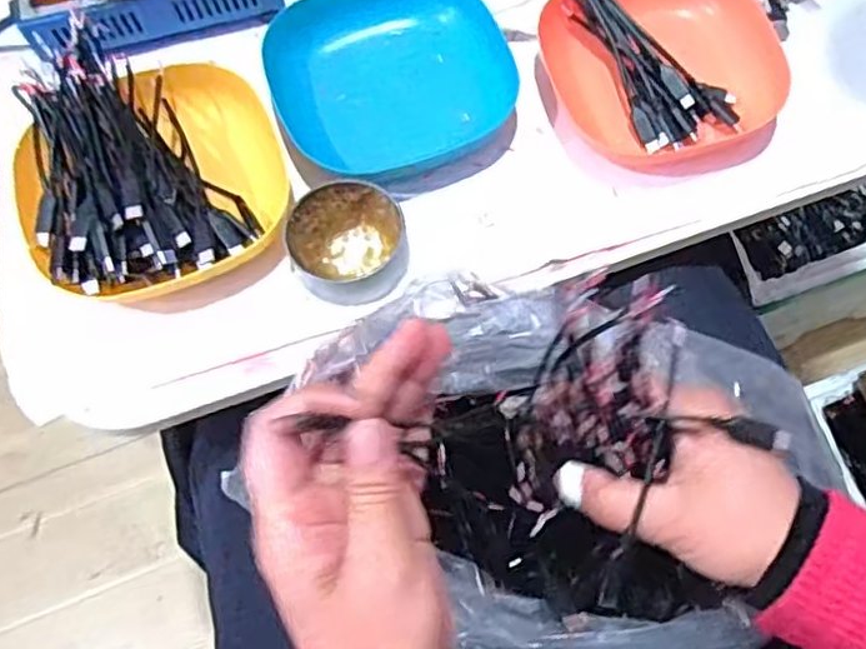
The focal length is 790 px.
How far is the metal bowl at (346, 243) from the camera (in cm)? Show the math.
Edges: (346, 180), (346, 305)
Actual span ~ 6.8 cm
Apparent span = 305 - 180 = 125 px
Depth = focal length * actual span / apparent span = 790 * 6.8 / 125 = 43.0 cm
